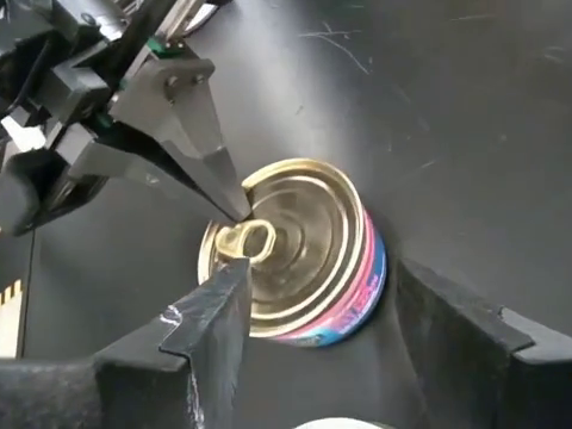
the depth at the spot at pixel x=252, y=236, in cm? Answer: 18.6 cm
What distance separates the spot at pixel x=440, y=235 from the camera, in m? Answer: 0.190 m
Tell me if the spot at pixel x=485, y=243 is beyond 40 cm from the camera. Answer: No
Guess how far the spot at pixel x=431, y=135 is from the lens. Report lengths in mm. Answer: 218 mm
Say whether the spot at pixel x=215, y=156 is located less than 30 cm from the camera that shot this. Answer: Yes
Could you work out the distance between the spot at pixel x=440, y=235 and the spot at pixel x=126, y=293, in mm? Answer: 215 mm
